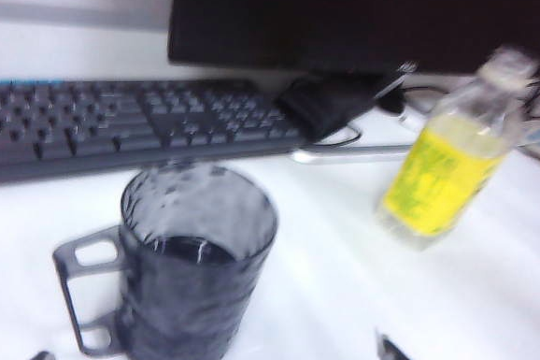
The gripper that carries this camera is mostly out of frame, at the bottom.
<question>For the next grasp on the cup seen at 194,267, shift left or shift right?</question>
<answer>left</answer>
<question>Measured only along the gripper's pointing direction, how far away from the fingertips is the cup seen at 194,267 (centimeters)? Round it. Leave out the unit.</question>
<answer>7</answer>
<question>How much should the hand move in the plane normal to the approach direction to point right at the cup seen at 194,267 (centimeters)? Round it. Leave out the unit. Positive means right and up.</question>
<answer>-2, -4</answer>
